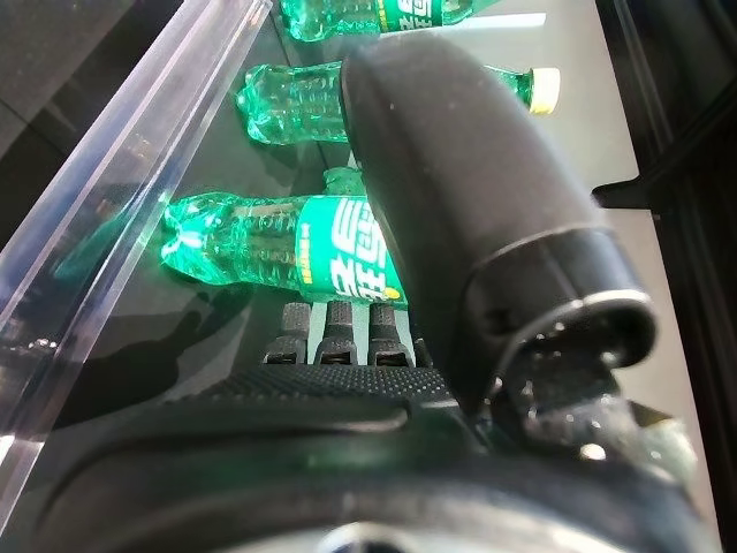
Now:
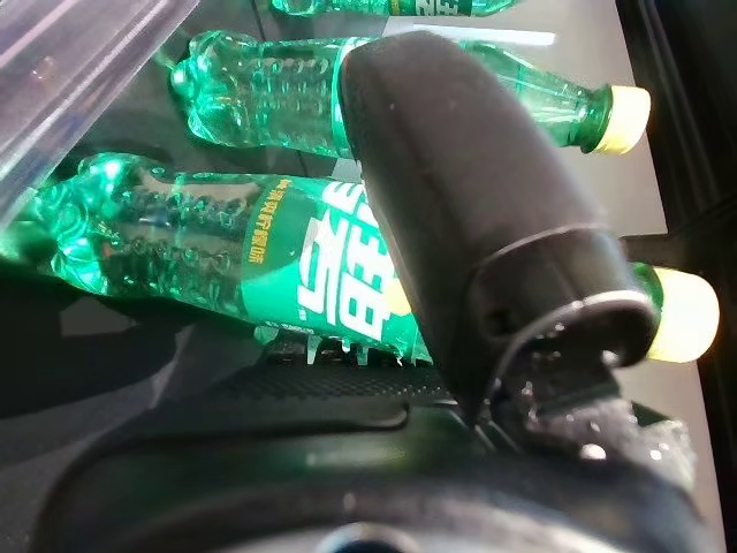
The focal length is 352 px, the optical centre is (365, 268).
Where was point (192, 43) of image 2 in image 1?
[248, 75]
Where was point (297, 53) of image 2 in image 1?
[320, 74]
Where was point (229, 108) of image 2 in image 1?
[275, 117]
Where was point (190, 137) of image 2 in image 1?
[250, 140]
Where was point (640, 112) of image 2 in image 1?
[557, 80]
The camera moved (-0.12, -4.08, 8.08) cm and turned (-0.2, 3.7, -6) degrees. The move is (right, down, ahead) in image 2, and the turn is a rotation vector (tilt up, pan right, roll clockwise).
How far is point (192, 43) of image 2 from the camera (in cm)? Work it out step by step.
Same point in image 1: (248, 75)
Lens distortion: small
Corrected for the turn = (248, 75) rotated by (0.2, -3.7, 6) degrees = (244, 56)
Disparity in x = 244 − 192 = 52 px
Pixels from centre = 244 − 365 = -121 px
Depth = (focal length × move right − pixels from centre × move ahead) / disparity = (352 × (-0.12) − (-121) × 8.08) / 52 = (-42.24 − (-977.68)) / 52 = 935.44 / 52 = 18.0 cm
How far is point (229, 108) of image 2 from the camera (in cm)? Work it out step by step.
Same point in image 1: (275, 117)
Lens distortion: small
Corrected for the turn = (275, 117) rotated by (0.2, -3.7, 6) degrees = (267, 103)
Disparity in x = 267 − 229 = 38 px
Pixels from centre = 267 − 365 = -98 px
Depth = (focal length × move right − pixels from centre × move ahead) / disparity = (352 × (-0.12) − (-98) × 8.08) / 38 = (-42.24 − (-791.84)) / 38 = 749.6 / 38 = 19.7 cm
